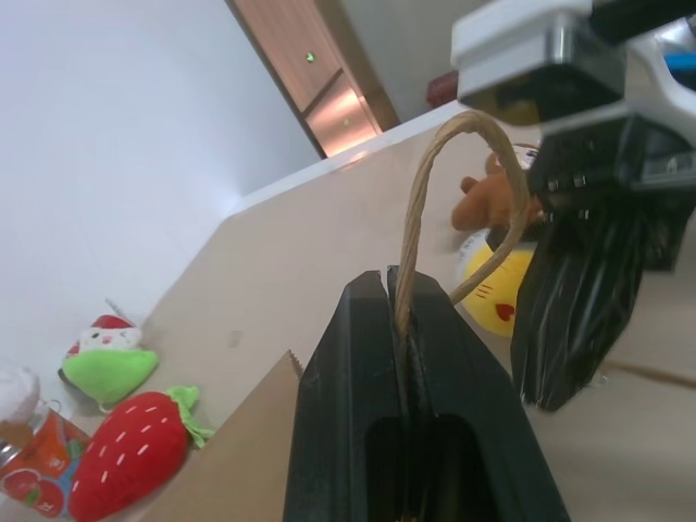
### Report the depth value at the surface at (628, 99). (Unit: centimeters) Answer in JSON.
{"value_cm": 14.8}

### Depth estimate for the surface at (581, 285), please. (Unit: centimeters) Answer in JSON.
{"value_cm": 14.9}

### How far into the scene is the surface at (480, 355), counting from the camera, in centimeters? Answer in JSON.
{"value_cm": 6.5}

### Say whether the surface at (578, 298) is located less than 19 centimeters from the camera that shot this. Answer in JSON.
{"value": true}

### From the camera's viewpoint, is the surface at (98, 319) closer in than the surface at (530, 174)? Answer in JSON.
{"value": false}

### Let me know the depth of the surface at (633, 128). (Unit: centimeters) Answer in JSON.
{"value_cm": 14.8}

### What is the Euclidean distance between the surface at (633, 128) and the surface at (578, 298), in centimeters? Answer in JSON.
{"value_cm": 6.2}

